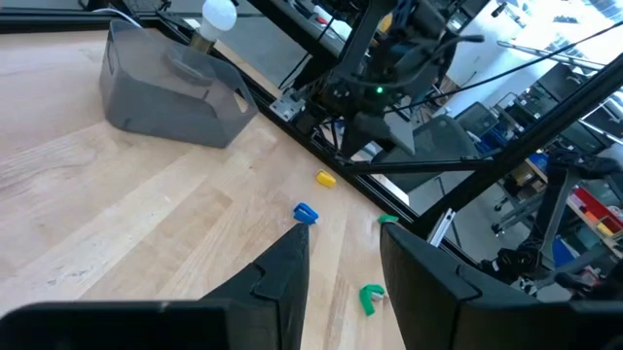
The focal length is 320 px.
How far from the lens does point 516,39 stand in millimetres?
4530

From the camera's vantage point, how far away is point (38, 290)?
24.0 cm

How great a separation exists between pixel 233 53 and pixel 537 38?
16.989 ft

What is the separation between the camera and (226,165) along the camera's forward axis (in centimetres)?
48.5

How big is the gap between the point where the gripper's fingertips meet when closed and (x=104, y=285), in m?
0.260

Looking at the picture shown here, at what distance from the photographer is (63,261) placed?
0.263 metres

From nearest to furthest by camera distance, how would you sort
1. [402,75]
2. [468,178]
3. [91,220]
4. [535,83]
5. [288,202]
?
[91,220] < [402,75] < [288,202] < [468,178] < [535,83]

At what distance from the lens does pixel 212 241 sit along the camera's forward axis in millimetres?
372

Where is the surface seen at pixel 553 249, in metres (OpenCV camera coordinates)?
(0.545, 0.162, 0.710)

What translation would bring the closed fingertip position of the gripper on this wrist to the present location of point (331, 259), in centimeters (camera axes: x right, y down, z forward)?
(1.7, 10.6, 38.0)

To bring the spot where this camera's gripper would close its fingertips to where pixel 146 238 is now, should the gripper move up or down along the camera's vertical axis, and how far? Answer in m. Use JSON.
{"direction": "down", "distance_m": 0.043}

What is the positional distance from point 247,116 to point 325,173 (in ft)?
0.717

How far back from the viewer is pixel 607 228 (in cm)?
341.0

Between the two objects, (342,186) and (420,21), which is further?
(342,186)

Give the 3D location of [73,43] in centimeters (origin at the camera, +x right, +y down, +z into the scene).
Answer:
(-34.9, -19.6, 45.3)

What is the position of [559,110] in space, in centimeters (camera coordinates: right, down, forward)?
(44.7, -12.4, 56.8)

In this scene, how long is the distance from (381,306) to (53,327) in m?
0.501

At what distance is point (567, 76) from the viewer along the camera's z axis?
4342 mm

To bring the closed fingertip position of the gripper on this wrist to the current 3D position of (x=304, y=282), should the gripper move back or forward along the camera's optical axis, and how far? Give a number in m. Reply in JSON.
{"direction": "back", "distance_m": 0.020}

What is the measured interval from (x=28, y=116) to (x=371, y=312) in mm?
479

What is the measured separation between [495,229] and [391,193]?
4.648 m

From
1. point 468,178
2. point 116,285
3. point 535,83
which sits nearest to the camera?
point 116,285

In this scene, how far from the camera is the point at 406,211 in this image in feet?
2.540

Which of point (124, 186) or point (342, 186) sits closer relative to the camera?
point (124, 186)

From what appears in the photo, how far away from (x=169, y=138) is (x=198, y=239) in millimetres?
165

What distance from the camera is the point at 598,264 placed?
332.4 centimetres

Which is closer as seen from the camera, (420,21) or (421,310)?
(421,310)
